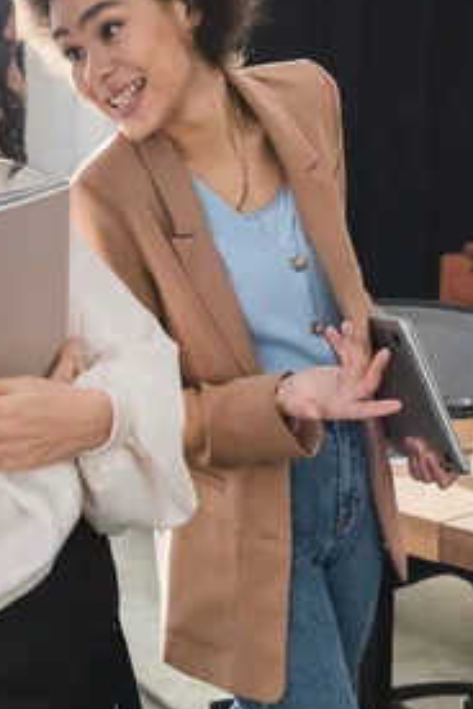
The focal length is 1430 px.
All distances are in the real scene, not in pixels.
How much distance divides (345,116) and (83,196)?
5321 millimetres

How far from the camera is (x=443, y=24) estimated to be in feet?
21.6

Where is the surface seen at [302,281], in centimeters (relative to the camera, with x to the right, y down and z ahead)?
(7, -8, 159)

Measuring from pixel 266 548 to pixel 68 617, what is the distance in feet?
1.12

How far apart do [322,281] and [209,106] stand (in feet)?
0.77

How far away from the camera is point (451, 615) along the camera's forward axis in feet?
11.9

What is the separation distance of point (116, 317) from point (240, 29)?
501 mm

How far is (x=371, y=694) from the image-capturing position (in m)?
2.09

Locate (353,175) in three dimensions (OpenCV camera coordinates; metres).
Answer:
(0.56, -0.85, 6.87)

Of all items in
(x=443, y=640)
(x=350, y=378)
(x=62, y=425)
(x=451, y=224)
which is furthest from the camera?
(x=451, y=224)

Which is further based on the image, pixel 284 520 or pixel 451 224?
pixel 451 224

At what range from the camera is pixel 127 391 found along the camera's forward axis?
1.23 m

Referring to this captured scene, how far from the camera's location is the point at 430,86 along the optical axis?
6625 mm

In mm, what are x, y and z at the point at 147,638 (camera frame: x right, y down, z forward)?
(-215, 686, 3464)

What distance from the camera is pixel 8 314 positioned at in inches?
44.4

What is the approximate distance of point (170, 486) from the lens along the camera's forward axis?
1.25m

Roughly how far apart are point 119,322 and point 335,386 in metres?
0.26

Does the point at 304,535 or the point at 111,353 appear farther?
the point at 304,535

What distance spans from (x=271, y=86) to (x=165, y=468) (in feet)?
2.06

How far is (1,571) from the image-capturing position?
1127 millimetres

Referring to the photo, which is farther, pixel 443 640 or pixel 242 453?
pixel 443 640

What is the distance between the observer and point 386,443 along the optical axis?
1644 millimetres

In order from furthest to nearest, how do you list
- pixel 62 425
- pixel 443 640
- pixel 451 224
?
pixel 451 224, pixel 443 640, pixel 62 425
